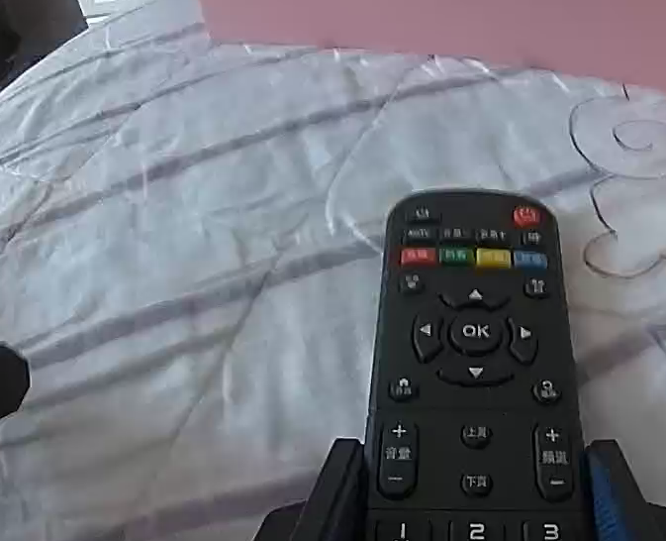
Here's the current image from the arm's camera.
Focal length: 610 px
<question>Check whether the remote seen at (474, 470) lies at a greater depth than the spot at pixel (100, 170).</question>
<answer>Nope</answer>
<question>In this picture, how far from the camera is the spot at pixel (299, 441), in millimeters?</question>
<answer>129mm from the camera.</answer>
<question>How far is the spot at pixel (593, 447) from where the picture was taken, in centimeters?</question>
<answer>About 10.1cm from the camera.</answer>
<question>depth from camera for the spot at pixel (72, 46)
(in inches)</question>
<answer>Roughly 12.9in.</answer>
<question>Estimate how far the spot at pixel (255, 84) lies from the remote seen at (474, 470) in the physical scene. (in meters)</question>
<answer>Estimated: 0.186m.</answer>
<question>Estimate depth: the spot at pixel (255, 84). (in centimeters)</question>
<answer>The spot at pixel (255, 84) sits about 24.1cm away.</answer>
